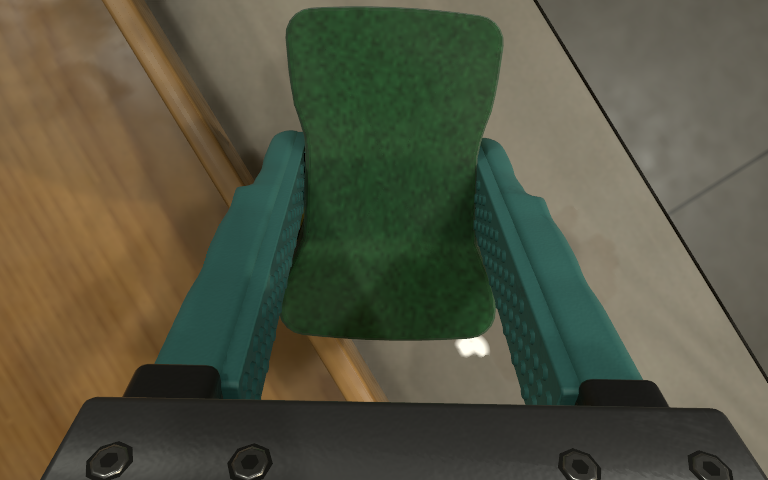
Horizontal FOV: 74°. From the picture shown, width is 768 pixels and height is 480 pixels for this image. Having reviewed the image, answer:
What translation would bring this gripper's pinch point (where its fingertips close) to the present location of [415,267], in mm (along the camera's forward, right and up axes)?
(-19, 8, -35)

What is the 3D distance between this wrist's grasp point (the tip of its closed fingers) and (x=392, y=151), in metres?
0.02

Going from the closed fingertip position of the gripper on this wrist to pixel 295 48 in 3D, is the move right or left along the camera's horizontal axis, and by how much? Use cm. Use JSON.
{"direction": "left", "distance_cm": 2.6}

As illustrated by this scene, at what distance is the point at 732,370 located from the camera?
0.27m

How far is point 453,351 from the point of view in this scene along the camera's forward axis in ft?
0.85

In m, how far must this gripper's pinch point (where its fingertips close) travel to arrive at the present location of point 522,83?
0.13

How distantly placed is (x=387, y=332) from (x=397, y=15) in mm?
92

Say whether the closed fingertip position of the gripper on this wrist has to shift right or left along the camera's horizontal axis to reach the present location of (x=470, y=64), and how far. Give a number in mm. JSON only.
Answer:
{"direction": "right", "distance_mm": 24}

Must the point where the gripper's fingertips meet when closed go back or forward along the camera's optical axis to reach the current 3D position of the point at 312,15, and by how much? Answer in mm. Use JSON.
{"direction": "back", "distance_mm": 20}

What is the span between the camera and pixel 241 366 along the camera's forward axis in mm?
81

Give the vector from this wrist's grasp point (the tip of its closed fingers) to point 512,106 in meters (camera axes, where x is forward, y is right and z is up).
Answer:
(0.099, 0.066, 0.043)

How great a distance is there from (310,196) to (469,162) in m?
0.05

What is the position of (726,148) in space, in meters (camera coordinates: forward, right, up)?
(1.055, 0.711, 0.190)

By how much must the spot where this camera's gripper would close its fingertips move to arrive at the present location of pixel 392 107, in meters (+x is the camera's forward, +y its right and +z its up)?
(-0.019, 0.001, 0.012)

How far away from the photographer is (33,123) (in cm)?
24.6

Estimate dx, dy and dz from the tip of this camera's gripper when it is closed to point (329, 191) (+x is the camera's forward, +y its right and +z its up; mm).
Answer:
(-21, -17, -13)

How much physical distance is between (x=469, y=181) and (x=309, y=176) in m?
0.05

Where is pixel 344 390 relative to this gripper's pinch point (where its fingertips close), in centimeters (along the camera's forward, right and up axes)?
(4.7, -1.8, -9.0)

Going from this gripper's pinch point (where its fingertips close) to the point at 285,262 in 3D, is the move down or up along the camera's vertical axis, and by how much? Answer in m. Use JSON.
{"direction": "down", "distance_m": 0.032}

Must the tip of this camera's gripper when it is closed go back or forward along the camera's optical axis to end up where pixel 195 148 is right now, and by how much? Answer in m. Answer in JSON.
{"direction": "forward", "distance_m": 0.047}
